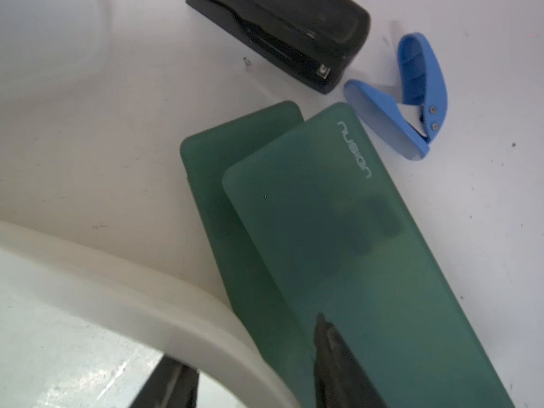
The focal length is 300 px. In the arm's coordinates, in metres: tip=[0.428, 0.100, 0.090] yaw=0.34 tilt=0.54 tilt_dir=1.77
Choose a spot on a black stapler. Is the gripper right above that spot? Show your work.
Black stapler: pixel (278, 11)
Where the gripper would land: (250, 341)
Gap right in the picture ≈ 0.019 m
Gap up in the picture ≈ 0.133 m
Picture right, in the arm's axes = (cos(yaw), sin(yaw)) = (cos(0.34), sin(0.34)) = (0.943, 0.333)
Picture up, in the arm's axes = (-sin(yaw), cos(yaw)) = (-0.333, 0.943)
Move = gap right × picture right + gap up × picture up = 0.019 × (0.943, 0.333) + 0.133 × (-0.333, 0.943) = (-0.026, 0.132) m
Target = tip + move = (0.428, 0.100) + (-0.026, 0.132) = (0.402, 0.232) m
Length of the move = √((-0.026)² + 0.132²) = 0.135 m
Lined up (within 0.02 m)? 0.135 ≥ 0.02, so no
